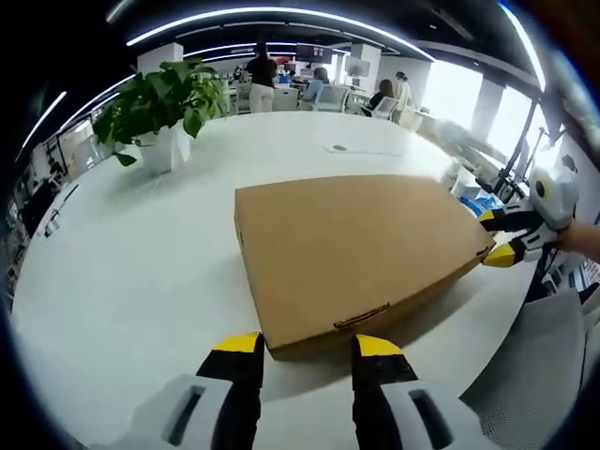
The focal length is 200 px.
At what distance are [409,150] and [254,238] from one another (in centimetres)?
74.0

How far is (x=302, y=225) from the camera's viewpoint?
0.158 m

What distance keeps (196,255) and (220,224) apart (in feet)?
0.213

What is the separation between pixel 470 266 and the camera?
0.534 feet

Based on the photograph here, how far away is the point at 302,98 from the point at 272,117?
2.140 metres

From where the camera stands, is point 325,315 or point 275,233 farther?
point 275,233

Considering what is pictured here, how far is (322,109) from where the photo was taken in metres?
2.174

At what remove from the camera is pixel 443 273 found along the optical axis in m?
0.139

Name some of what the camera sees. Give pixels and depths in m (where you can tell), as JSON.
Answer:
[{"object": "round white table", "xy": [131, 272]}, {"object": "potted plant", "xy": [164, 108]}, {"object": "flat brown cardboard shoe box", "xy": [356, 248], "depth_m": 0.147}]

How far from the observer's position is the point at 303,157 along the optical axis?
17.86 inches

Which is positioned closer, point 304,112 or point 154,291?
point 154,291

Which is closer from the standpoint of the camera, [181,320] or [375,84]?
[181,320]

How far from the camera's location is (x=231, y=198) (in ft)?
1.065

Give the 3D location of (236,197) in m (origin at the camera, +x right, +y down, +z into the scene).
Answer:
(-0.071, -0.046, 0.179)

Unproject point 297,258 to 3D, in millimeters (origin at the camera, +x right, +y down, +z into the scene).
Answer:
(-8, 9, 136)

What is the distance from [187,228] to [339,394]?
0.998 feet

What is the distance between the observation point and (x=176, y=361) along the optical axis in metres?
0.146

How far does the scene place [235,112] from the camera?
90.34 inches
